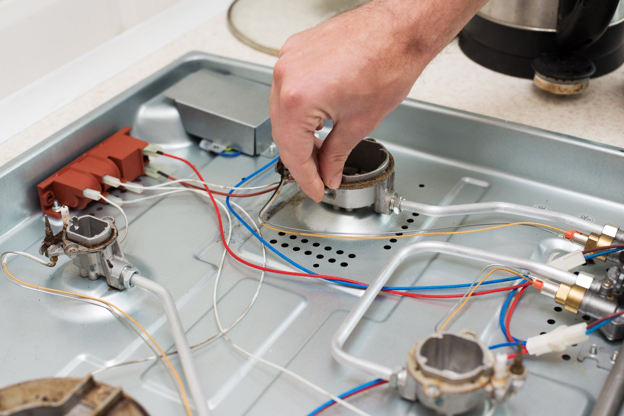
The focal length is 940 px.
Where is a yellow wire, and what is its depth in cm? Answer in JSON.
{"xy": [406, 236], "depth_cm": 83.6}
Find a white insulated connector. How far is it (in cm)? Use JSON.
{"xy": [557, 339], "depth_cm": 69.0}
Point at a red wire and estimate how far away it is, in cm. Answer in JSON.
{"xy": [319, 277], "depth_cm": 78.5}
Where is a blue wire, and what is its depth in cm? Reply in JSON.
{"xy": [313, 273], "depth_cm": 80.0}
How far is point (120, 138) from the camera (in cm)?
92.6
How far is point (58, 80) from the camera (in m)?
1.000
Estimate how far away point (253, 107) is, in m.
0.957
